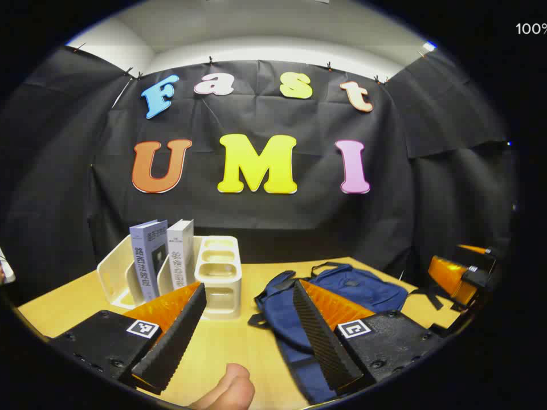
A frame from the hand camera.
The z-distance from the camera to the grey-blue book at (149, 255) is 300 mm.
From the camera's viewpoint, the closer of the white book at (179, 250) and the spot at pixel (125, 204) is the white book at (179, 250).
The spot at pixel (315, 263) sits 728 mm from the camera.
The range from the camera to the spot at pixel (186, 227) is 363 mm.
